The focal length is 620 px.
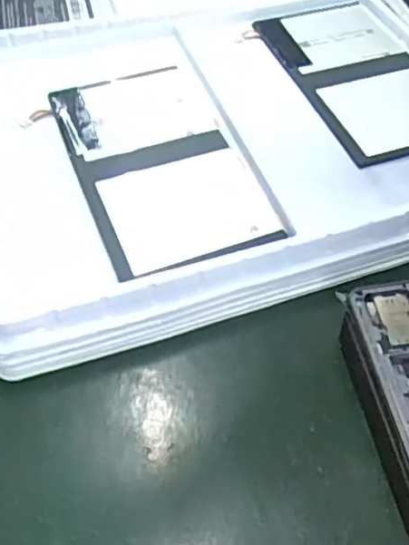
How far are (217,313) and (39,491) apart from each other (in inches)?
4.63

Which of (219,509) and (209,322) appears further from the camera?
(209,322)

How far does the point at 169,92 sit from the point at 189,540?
0.277m

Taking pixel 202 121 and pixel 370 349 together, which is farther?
pixel 202 121

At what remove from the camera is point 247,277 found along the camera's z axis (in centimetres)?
32.0

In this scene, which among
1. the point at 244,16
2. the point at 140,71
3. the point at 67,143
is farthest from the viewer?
the point at 244,16

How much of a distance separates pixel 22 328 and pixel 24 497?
7.4cm

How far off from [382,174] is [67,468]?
0.235 meters

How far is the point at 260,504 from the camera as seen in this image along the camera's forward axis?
27.1 centimetres

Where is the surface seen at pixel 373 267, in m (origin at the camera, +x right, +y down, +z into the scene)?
(0.095, -0.003, 0.345)

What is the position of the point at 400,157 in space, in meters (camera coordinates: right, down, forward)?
(0.120, -0.070, 0.371)

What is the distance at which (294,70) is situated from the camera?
1.384ft

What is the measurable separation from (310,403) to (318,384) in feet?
0.043

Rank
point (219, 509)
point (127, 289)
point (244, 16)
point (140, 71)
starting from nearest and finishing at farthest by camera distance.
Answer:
point (219, 509), point (127, 289), point (140, 71), point (244, 16)

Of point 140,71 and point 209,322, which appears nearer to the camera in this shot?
point 209,322

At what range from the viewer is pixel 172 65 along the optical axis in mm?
432

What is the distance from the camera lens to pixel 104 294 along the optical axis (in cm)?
30.2

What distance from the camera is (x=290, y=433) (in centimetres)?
29.2

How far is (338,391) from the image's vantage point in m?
0.307

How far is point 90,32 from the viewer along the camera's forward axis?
1.490ft

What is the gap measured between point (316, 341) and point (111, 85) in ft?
0.724

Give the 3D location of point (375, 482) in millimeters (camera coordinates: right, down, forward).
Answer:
(75, 92, 272)

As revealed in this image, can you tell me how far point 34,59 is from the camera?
17.42 inches
